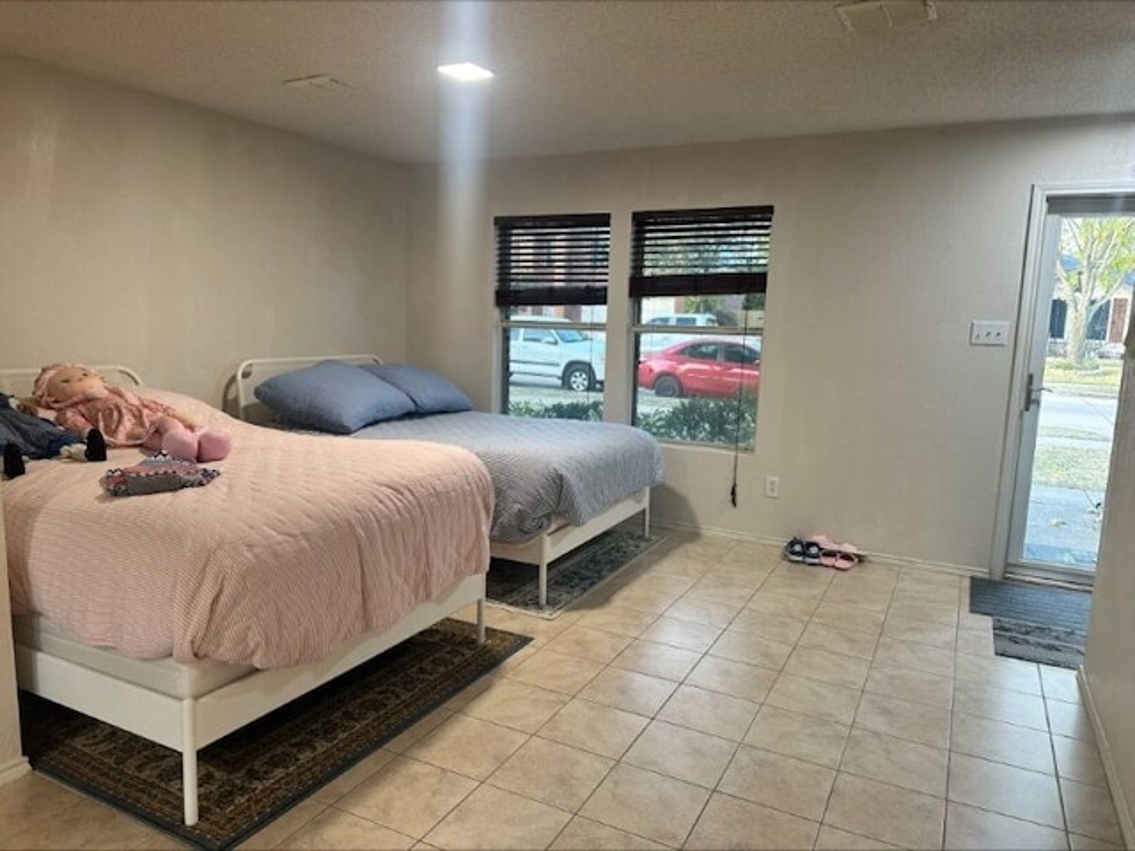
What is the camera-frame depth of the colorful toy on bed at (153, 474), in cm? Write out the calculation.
Edges: (100, 484), (219, 470)
Real span parallel to the image plane ≈ 33.3 cm
Span in pixels = √((219 − 100)² + (484 − 470)²) = 120 px
Focal length ≈ 780 px
Distance = focal length × real span ÷ span in pixels = 780 × 33.3 ÷ 120 = 216.4 cm
